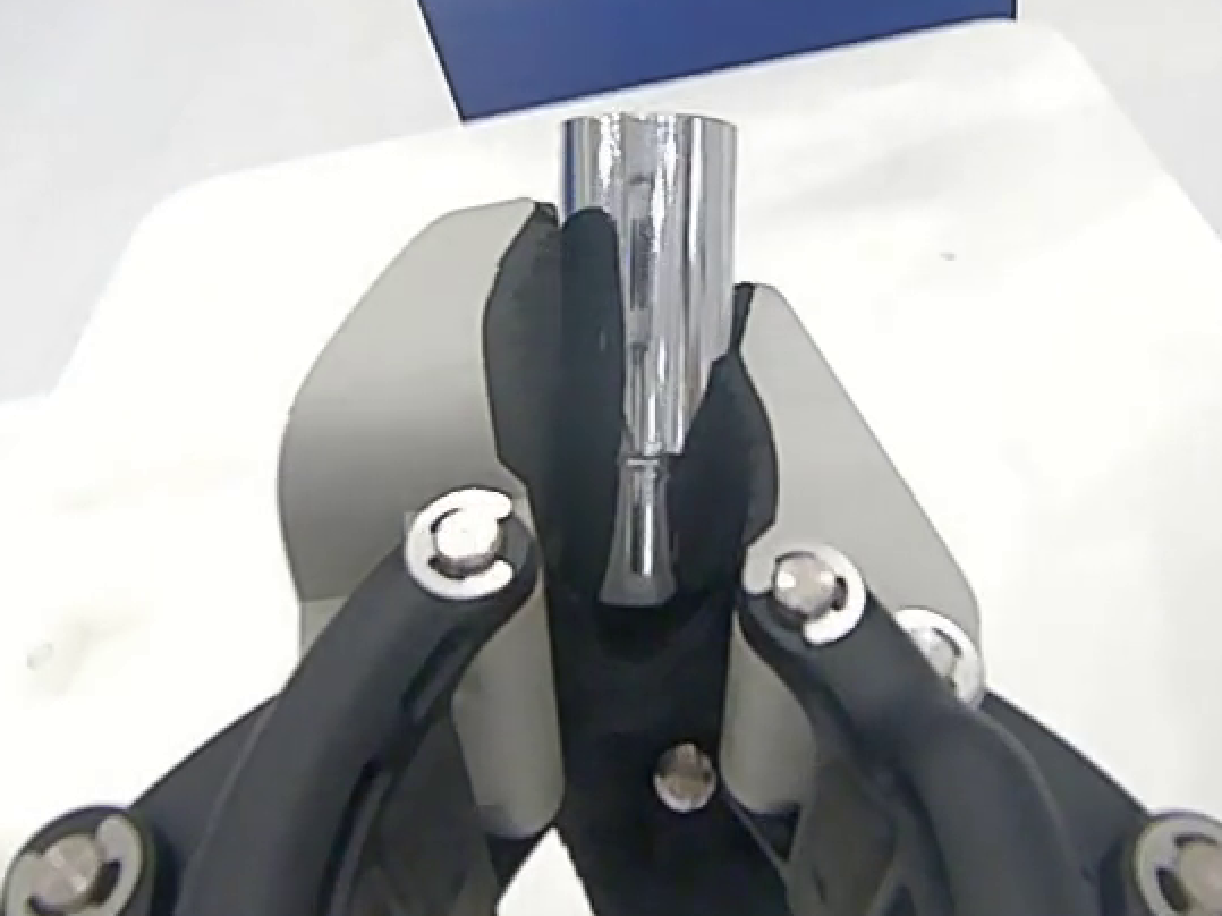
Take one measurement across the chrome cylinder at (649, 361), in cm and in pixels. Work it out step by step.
Actual size: about 5.0 cm
Edge pixels: (649, 109), (649, 601)
Size in the image = 601 - 109 = 492 px
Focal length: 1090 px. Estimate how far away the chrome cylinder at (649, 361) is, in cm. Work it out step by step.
Depth = focal length * actual size / size in the image = 1090 * 5.0 / 492 = 11.1 cm
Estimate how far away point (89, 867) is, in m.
0.071
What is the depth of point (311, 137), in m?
1.966
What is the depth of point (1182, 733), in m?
0.335
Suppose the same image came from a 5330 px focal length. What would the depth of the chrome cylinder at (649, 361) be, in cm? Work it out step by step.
Depth = focal length * actual size / size in the image = 5330 * 5.0 / 492 = 54.2 cm
